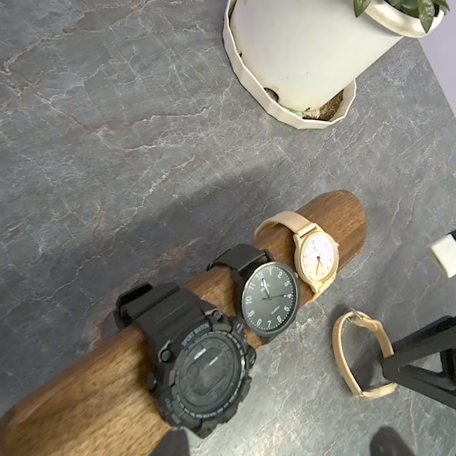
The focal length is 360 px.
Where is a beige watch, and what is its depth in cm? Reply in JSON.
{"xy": [317, 253], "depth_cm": 22.6}
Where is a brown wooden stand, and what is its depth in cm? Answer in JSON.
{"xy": [83, 430], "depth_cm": 14.8}
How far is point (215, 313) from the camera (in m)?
0.17
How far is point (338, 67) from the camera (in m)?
0.32
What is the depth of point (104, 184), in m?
0.26
